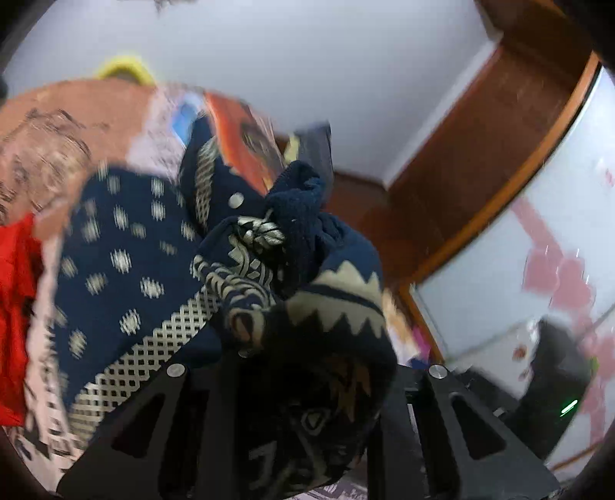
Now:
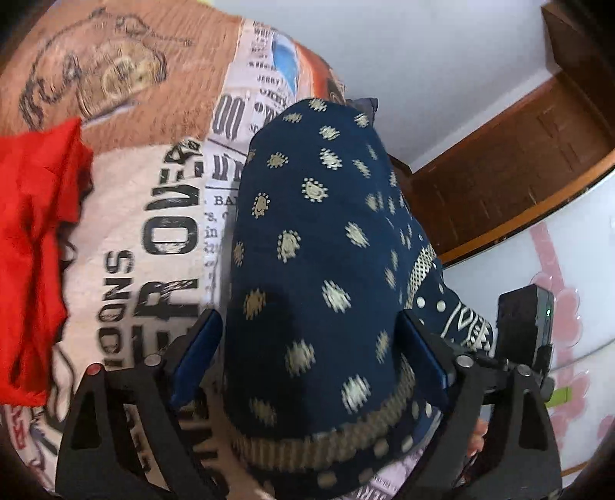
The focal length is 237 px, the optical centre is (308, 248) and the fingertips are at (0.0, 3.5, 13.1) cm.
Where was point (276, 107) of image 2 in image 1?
[167, 171]
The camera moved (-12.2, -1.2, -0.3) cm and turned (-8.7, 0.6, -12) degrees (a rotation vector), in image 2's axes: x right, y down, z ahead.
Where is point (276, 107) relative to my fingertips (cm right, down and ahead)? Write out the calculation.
Match in image 1: (167, 171)
Lens distortion: too large to triangulate
Estimated depth ≈ 25.2 cm
Right of the camera ≈ -3.8 cm
Down from the camera ≈ -17.3 cm
Offset = (right, down, depth) - fingertips = (-3.8, -17.3, 25.2) - (0.0, 3.5, 13.1) = (-3.8, -20.8, 12.1) cm
Between the fingers? no
